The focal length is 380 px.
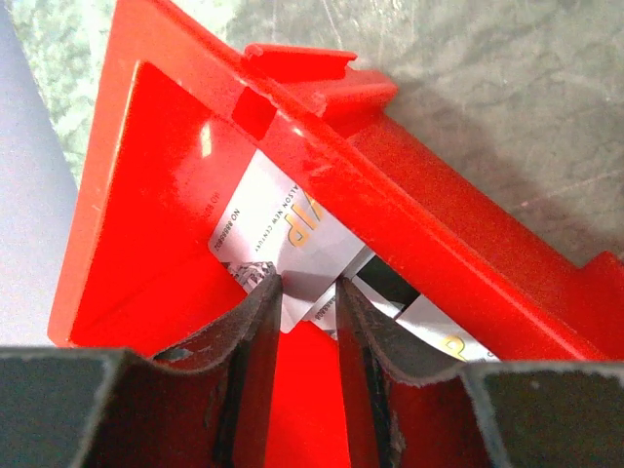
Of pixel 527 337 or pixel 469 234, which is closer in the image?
pixel 527 337

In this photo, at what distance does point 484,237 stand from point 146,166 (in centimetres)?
9.9

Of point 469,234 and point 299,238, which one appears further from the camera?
point 299,238

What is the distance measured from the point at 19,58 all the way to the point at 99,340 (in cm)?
19.2

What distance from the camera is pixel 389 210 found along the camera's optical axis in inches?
3.00

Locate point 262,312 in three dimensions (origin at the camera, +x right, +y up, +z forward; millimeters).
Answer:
(-13, -21, 104)

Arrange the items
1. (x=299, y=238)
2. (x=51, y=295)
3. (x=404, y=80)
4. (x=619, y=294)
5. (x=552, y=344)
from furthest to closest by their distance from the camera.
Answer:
1. (x=51, y=295)
2. (x=299, y=238)
3. (x=404, y=80)
4. (x=619, y=294)
5. (x=552, y=344)

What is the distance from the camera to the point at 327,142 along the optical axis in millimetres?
75

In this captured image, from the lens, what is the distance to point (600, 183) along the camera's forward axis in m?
0.111

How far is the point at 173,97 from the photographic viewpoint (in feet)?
0.323

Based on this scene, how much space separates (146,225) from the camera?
0.441 ft

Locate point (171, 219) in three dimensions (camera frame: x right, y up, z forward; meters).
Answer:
(-0.053, 0.006, 0.143)

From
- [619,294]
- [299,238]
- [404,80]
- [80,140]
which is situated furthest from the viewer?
[80,140]

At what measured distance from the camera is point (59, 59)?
0.191 meters

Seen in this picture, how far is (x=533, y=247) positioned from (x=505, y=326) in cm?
5.1

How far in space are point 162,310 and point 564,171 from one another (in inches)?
6.20

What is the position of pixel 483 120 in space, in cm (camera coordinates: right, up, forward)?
(5.4, 3.6, 11.9)

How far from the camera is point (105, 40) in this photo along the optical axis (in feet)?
0.571

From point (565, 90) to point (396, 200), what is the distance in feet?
0.237

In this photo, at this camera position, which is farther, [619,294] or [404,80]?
[404,80]

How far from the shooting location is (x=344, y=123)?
101 mm

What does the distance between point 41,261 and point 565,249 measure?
11.02 inches

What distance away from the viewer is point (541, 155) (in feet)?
0.377
